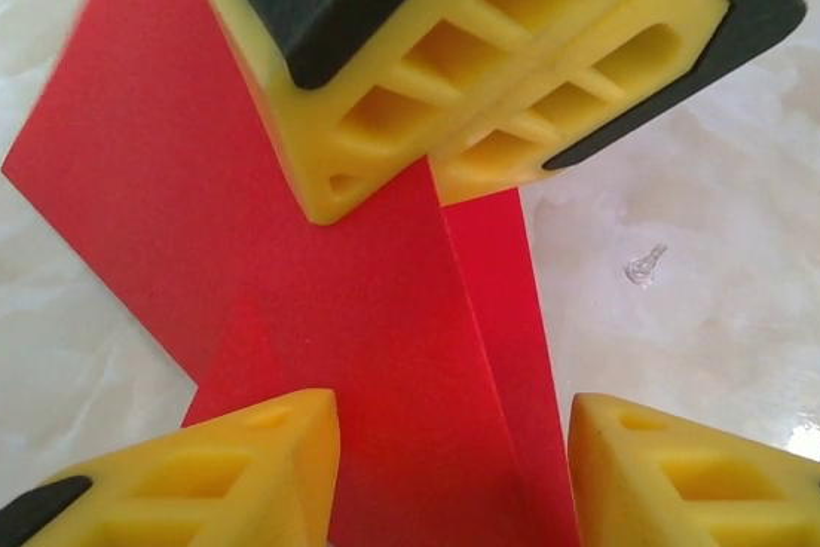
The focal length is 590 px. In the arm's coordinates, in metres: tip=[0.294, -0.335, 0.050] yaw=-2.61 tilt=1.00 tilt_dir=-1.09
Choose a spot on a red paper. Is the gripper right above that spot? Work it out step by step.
Red paper: pixel (233, 262)
Going straight down, the gripper lands at: (455, 420)
Error right in the picture ≈ -0.040 m
Error up in the picture ≈ 0.026 m
Picture right, in the arm's axes = (cos(yaw), sin(yaw)) = (cos(-2.61), sin(-2.61)) = (-0.862, -0.507)
Picture up, in the arm's axes = (-sin(yaw), cos(yaw)) = (0.507, -0.862)
Move = error right × picture right + error up × picture up = -0.040 × (-0.862, -0.507) + 0.026 × (0.507, -0.862) = (0.048, -0.002) m
New position = tip + move = (0.294, -0.335) + (0.048, -0.002) = (0.342, -0.337) m
Distance to move = √(0.048² + (-0.002)²) = 0.048 m
Lined up (within 0.02 m)? 0.048 ≥ 0.02, so no
